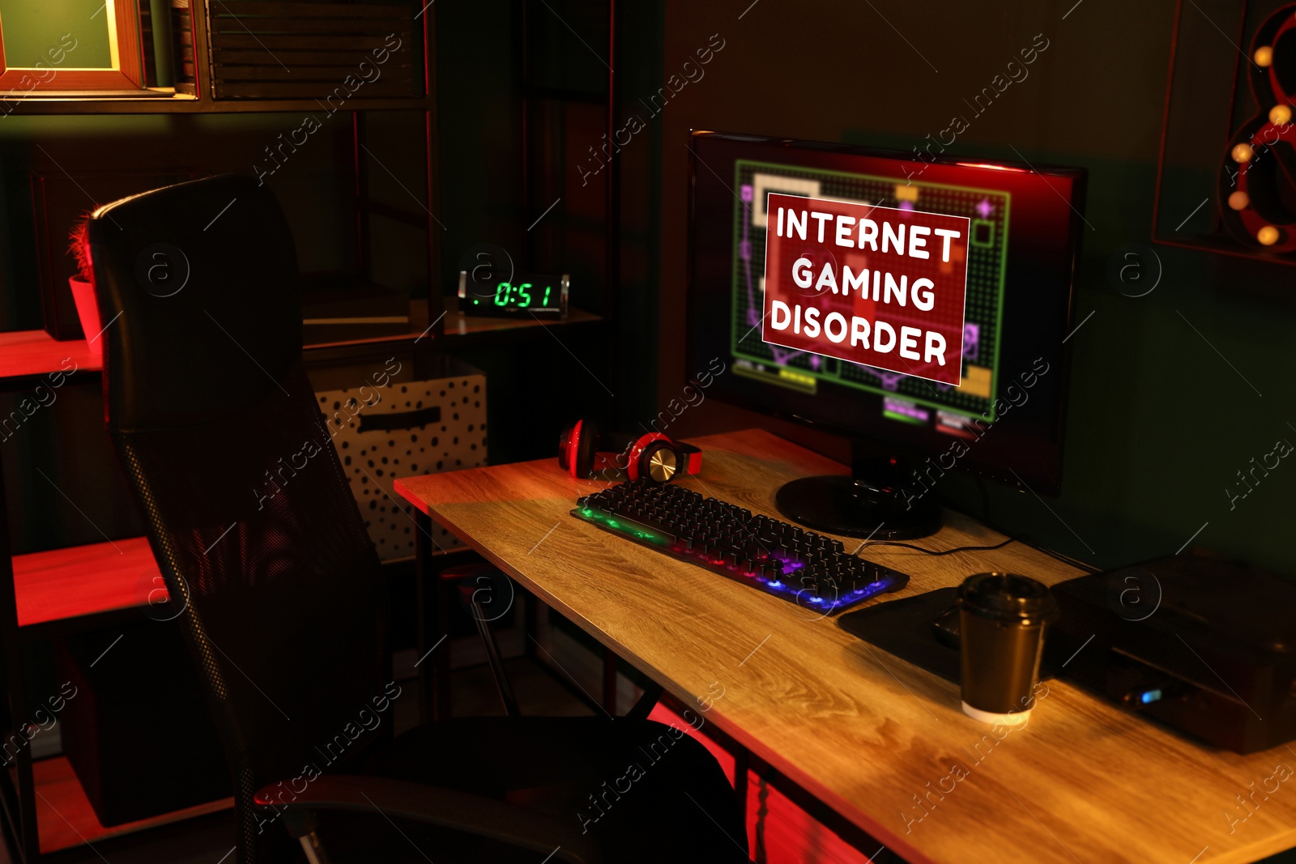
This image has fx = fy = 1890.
estimated depth of the red headphone (feet): 7.8
the cup lid size along longest axis (feet): 0.3
distance the cup lid located at (1008, 596) to the rgb gaming keyboard located at (738, 544) (feet): 1.4
the black electronic device located at (874, 397) - width (feet): 1.8
the red headphone len (feet): 0.6
farther item, the cup lid vs the black electronic device located at (874, 397): black electronic device
estimated depth of the monitor stand (feet): 7.3
